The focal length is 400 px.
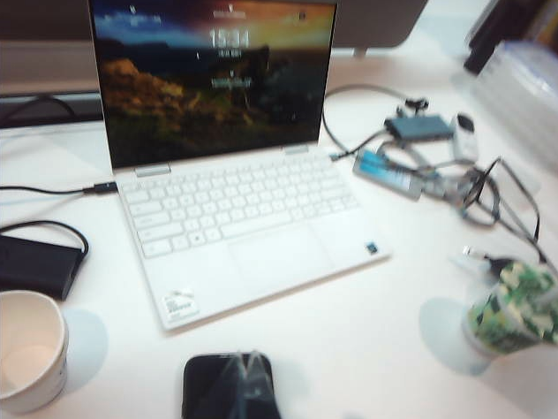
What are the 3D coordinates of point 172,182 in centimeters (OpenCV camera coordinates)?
(-13.0, -3.3, 49.3)

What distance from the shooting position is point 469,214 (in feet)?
1.99

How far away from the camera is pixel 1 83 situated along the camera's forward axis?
527mm

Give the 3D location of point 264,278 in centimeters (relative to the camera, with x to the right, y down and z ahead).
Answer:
(-1.6, 7.7, 44.4)

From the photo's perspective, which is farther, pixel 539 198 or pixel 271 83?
pixel 539 198

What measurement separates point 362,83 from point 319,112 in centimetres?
23.1

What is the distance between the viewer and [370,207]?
0.57m

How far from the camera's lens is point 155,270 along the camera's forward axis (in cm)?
41.7

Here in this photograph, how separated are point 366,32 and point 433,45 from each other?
0.28 meters

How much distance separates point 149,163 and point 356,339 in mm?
321

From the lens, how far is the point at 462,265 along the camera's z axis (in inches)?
21.39

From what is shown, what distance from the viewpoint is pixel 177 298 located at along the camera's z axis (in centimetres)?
40.3

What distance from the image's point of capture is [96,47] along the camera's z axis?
409mm

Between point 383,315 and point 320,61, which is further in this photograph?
point 320,61

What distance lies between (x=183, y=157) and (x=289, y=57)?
18.8 centimetres

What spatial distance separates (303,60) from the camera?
1.745 feet

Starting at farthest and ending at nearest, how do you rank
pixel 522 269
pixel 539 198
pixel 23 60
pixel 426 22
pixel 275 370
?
pixel 426 22 → pixel 539 198 → pixel 23 60 → pixel 522 269 → pixel 275 370
